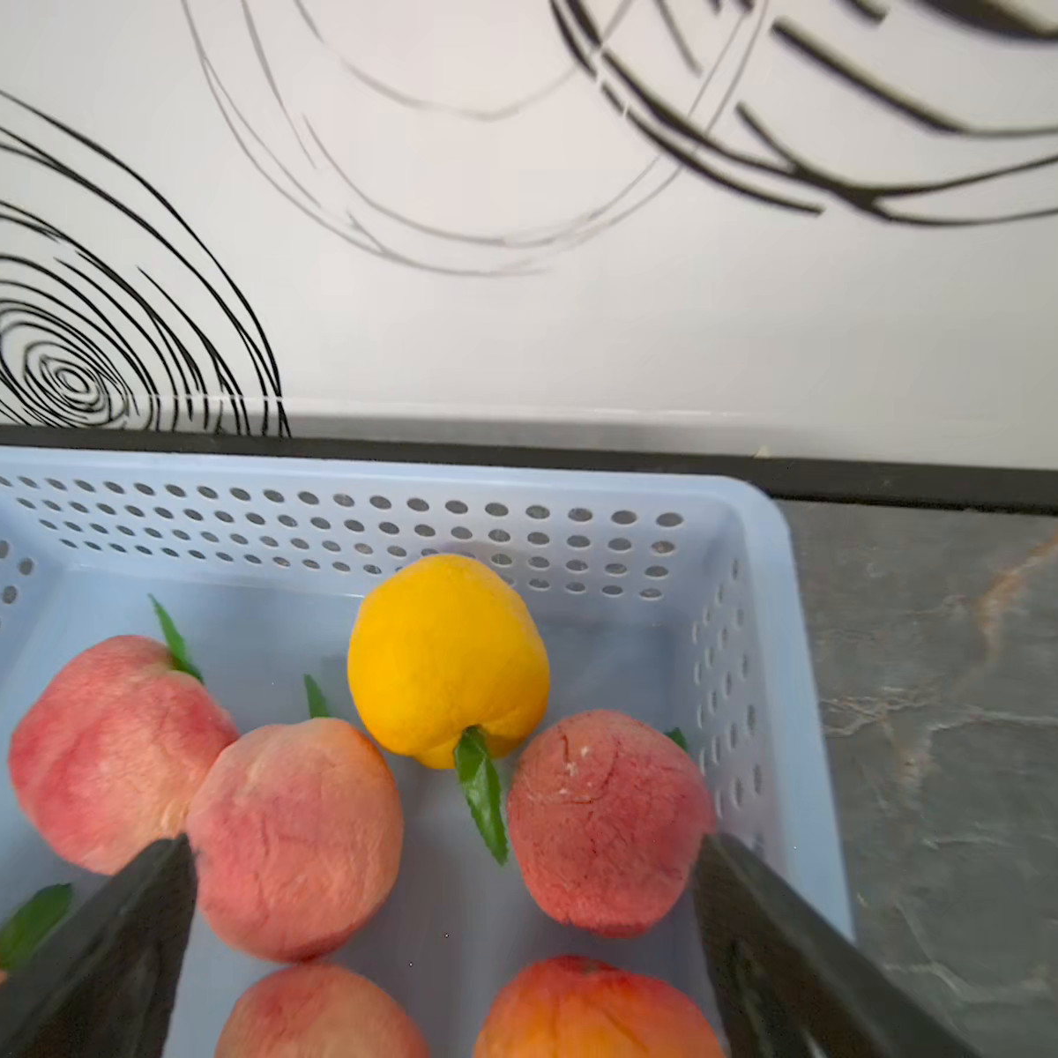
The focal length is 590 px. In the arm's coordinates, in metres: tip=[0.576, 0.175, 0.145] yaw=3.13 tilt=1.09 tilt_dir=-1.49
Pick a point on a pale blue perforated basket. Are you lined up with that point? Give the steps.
Pale blue perforated basket: at (6, 560)
Going straight down, the gripper lands at: (513, 924)
Offset right in the picture ≈ -0.234 m
Offset up in the picture ≈ 0.136 m
Picture right, in the arm's axes = (cos(yaw), sin(yaw)) = (cos(3.13), sin(3.13)) = (-1.000, 0.012)
Picture up, in the arm's axes = (-sin(yaw), cos(yaw)) = (-0.012, -1.000)
Move = offset right * picture right + offset up * picture up = -0.234 * (-1.000, 0.012) + 0.136 * (-0.012, -1.000) = (0.232, -0.139) m
Goal = tip + move = (0.576, 0.175) + (0.232, -0.139) = (0.808, 0.036) m
Distance to move = sqrt(0.232^2 + (-0.139)^2) = 0.270 m
Lined up (within 0.02 m)? 0.270 >= 0.02, so no
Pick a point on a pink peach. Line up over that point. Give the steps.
Pink peach: at (612, 813)
Going straight down, the gripper lands at: (513, 924)
Offset right in the picture ≈ 0.033 m
Offset up in the picture ≈ 0.021 m
Picture right, in the arm's axes = (cos(yaw), sin(yaw)) = (cos(3.13), sin(3.13)) = (-1.000, 0.012)
Picture up, in the arm's axes = (-sin(yaw), cos(yaw)) = (-0.012, -1.000)
Move = offset right * picture right + offset up * picture up = 0.033 * (-1.000, 0.012) + 0.021 * (-0.012, -1.000) = (-0.033, -0.021) m
Goal = tip + move = (0.576, 0.175) + (-0.033, -0.021) = (0.543, 0.154) m
Distance to move = sqrt((-0.033)^2 + (-0.021)^2) = 0.039 m
Already lined up (within 0.02 m)? 0.039 >= 0.02, so no
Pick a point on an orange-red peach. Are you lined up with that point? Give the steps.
Orange-red peach: at (123, 733)
Going straight down, the gripper lands at: (513, 924)
Offset right in the picture ≈ -0.120 m
Offset up in the picture ≈ 0.046 m
Picture right, in the arm's axes = (cos(yaw), sin(yaw)) = (cos(3.13), sin(3.13)) = (-1.000, 0.012)
Picture up, in the arm's axes = (-sin(yaw), cos(yaw)) = (-0.012, -1.000)
Move = offset right * picture right + offset up * picture up = -0.120 * (-1.000, 0.012) + 0.046 * (-0.012, -1.000) = (0.119, -0.047) m
Goal = tip + move = (0.576, 0.175) + (0.119, -0.047) = (0.695, 0.128) m
Distance to move = sqrt(0.119^2 + (-0.047)^2) = 0.128 m
Lined up (within 0.02 m)? 0.128 >= 0.02, so no
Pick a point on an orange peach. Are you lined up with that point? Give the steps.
Orange peach: at (570, 1008)
Going straight down, the gripper lands at: (513, 924)
Offset right in the picture ≈ 0.017 m
Offset up in the picture ≈ -0.019 m
Picture right, in the arm's axes = (cos(yaw), sin(yaw)) = (cos(3.13), sin(3.13)) = (-1.000, 0.012)
Picture up, in the arm's axes = (-sin(yaw), cos(yaw)) = (-0.012, -1.000)
Move = offset right * picture right + offset up * picture up = 0.017 * (-1.000, 0.012) + (-0.019) * (-0.012, -1.000) = (-0.017, 0.019) m
Goal = tip + move = (0.576, 0.175) + (-0.017, 0.019) = (0.559, 0.194) m
Distance to move = sqrt((-0.017)^2 + 0.019^2) = 0.025 m
Lined up (within 0.02 m)? 0.025 >= 0.02, so no
